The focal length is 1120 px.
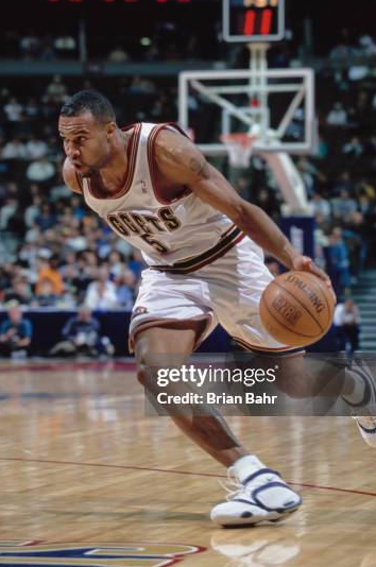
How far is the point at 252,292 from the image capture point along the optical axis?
17.3ft

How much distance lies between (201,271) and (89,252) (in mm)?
12268

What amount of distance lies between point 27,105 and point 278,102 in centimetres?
844

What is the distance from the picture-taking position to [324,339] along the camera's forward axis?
13916 millimetres

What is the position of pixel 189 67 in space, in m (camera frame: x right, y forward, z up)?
(0.04, 25.23, 4.88)

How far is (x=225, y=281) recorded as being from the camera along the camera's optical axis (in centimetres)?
528

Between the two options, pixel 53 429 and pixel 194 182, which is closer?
pixel 194 182

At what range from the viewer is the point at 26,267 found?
745 inches

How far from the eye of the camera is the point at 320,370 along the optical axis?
558cm

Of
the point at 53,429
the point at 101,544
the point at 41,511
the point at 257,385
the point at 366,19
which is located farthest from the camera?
the point at 366,19

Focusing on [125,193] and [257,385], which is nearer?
[125,193]

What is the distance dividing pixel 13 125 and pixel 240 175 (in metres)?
6.59

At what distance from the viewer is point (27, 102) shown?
81.9ft

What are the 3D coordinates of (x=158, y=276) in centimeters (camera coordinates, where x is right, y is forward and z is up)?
(-14, 524, 3)

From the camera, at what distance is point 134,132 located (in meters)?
5.06

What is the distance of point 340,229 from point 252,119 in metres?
2.43

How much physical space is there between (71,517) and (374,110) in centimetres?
1963

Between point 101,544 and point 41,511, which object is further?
point 41,511

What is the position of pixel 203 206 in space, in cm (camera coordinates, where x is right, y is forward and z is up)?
(7, 522, 36)

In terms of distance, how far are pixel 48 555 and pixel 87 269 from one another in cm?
1332

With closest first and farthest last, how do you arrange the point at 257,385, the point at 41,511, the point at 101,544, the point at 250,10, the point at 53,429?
the point at 101,544, the point at 41,511, the point at 53,429, the point at 257,385, the point at 250,10

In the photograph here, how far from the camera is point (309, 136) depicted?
1570 cm

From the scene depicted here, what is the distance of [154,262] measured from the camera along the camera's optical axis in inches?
209
